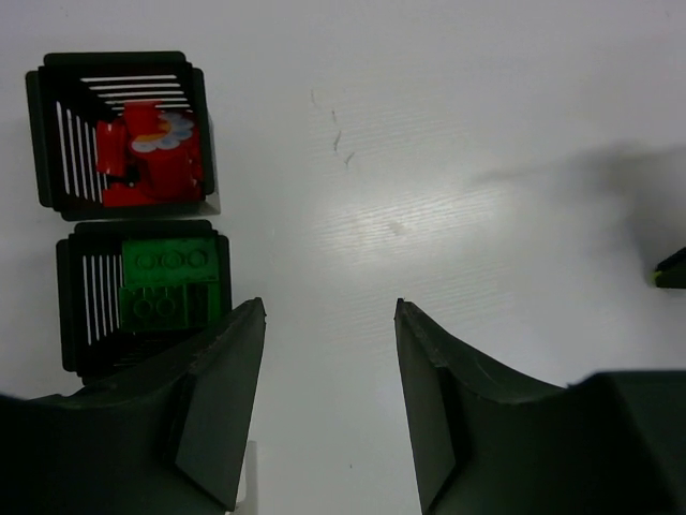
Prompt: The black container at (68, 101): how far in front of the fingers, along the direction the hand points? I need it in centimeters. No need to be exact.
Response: roughly 14 cm

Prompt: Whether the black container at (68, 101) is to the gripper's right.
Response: no

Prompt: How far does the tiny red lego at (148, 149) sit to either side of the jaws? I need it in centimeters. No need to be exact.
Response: left 12 cm

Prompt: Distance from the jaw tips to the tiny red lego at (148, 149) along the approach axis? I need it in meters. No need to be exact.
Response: roughly 0.14 m

